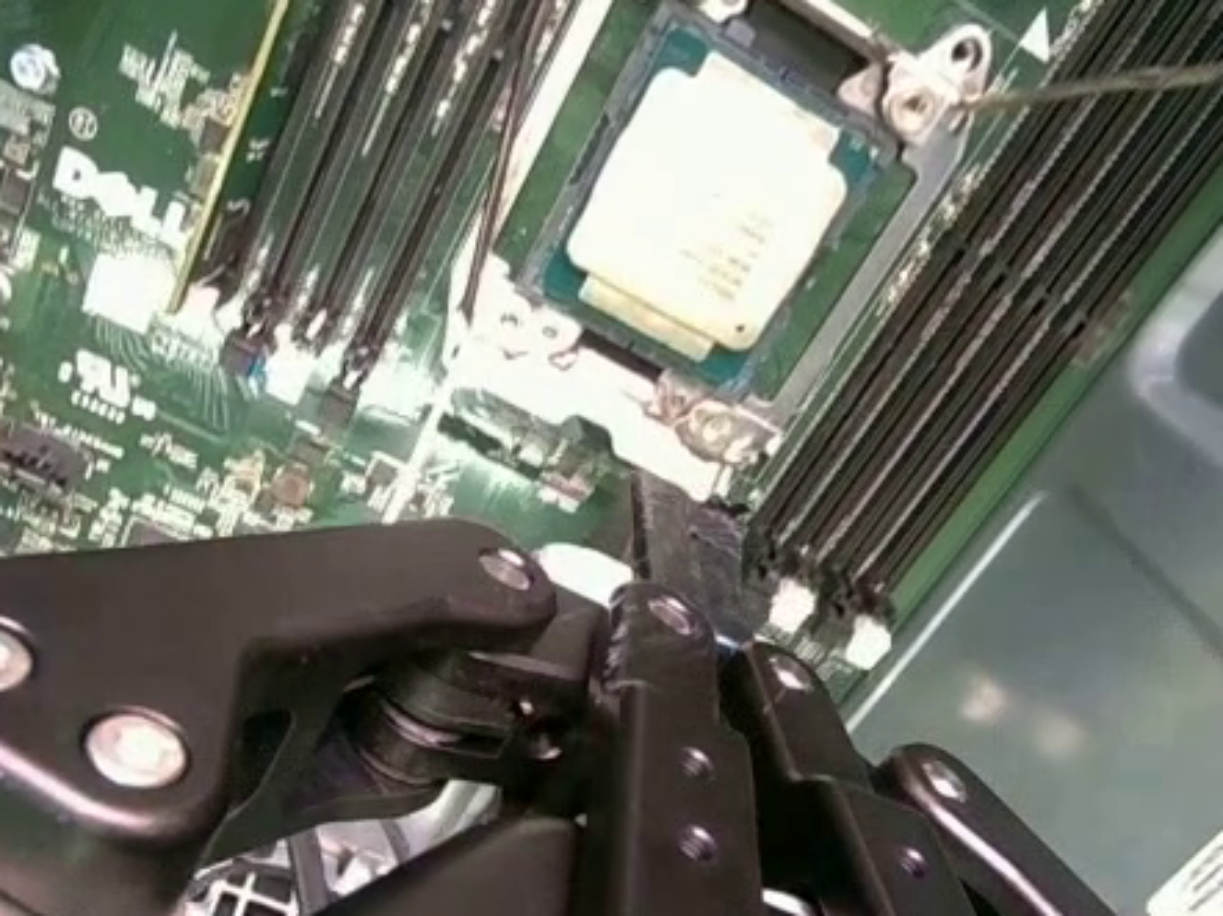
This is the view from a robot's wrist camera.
What width must the gripper clear to close on the cpu at column 712, row 200? (in centimeters) Reply in plain English. -> The span of the cpu at column 712, row 200 from edge to edge is 4.3 cm.
Give me the depth of the cpu at column 712, row 200. (in centimeters) Reply in plain English. -> The cpu at column 712, row 200 appears at a camera distance of 20.4 cm.
